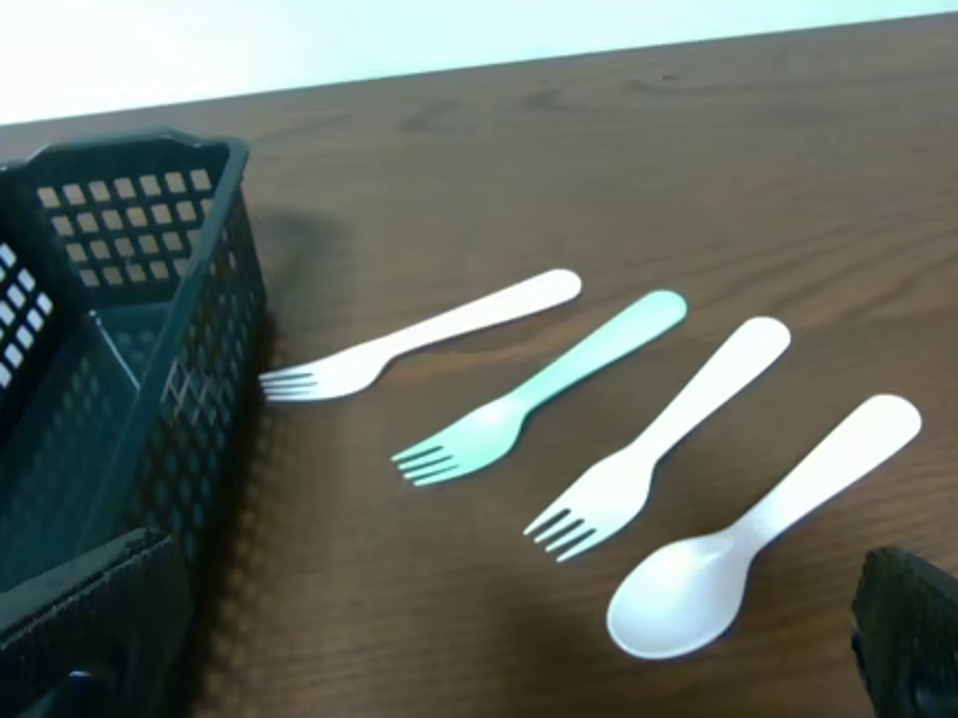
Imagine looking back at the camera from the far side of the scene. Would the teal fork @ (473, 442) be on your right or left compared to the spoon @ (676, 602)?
right
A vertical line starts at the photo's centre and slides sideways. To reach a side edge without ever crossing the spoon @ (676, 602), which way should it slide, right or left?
left
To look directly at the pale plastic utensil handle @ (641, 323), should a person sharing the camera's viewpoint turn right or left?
right
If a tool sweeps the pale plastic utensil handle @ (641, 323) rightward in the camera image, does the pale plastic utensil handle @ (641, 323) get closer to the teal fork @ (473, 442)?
no
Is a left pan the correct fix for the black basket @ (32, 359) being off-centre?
yes
